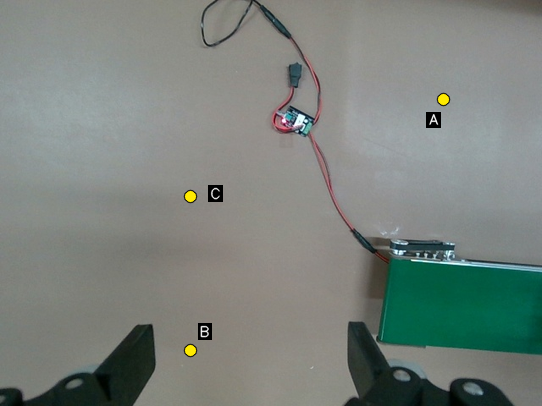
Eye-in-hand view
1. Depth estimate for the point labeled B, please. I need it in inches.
24.7 inches
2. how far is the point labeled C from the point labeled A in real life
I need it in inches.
18.7 inches
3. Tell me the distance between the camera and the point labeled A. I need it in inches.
22.2 inches
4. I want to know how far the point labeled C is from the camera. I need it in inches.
23.0 inches
